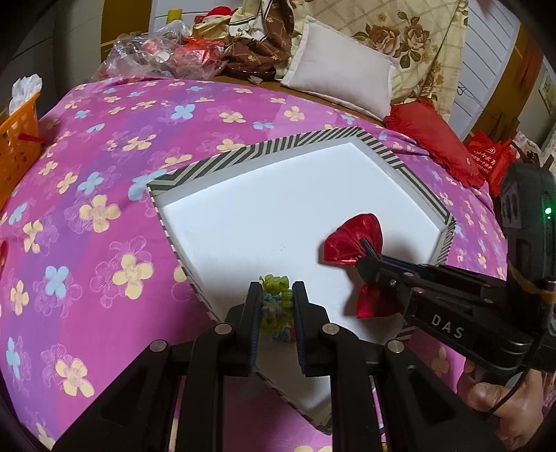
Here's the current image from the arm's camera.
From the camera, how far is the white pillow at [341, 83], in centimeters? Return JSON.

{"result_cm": 55.5}

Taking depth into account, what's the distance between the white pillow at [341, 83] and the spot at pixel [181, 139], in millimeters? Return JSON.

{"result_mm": 584}

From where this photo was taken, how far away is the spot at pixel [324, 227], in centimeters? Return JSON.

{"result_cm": 21.2}

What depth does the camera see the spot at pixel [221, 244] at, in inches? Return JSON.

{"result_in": 6.9}

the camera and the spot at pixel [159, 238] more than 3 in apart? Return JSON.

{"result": true}

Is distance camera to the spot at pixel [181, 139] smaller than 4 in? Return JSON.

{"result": false}

